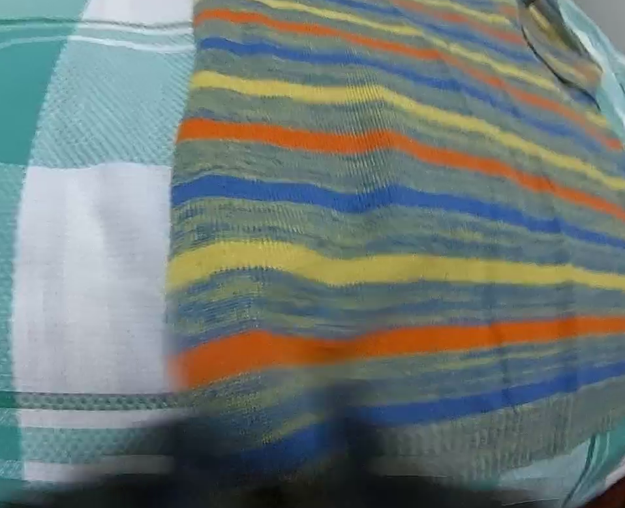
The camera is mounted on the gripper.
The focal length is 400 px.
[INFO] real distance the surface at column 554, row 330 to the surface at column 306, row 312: 11.6 cm
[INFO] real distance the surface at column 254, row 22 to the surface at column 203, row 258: 13.3 cm
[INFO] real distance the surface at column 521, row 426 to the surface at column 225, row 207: 13.8 cm
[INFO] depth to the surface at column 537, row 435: 13.6 cm
